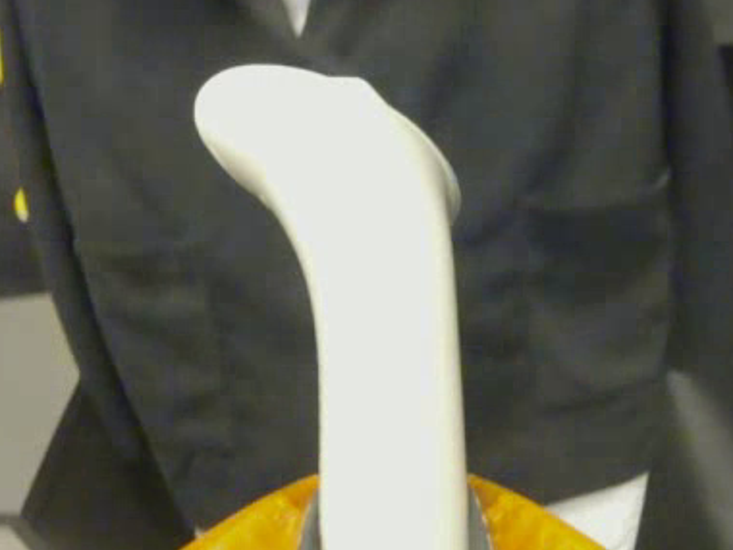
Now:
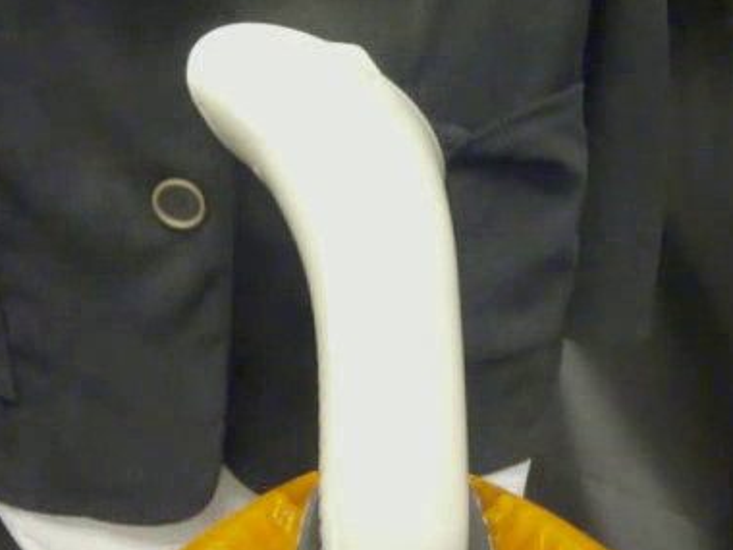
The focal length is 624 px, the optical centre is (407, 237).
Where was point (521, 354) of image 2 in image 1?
[633, 387]
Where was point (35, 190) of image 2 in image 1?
[254, 286]
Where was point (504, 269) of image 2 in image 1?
[611, 318]
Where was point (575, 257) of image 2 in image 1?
[670, 301]
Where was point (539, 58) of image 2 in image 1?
[624, 159]
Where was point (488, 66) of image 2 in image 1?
[588, 170]
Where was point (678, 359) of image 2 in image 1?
out of view
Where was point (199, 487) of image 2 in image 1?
hidden
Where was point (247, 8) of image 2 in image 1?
hidden
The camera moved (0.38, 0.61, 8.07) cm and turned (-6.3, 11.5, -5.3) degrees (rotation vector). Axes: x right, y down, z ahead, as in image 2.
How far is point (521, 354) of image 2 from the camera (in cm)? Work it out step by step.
In image 1: (633, 387)
Lens distortion: too large to triangulate
Depth by eye ~ 28.9 cm
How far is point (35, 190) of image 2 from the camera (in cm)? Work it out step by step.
In image 1: (254, 286)
Lens distortion: too large to triangulate
Depth by eye ~ 20.5 cm
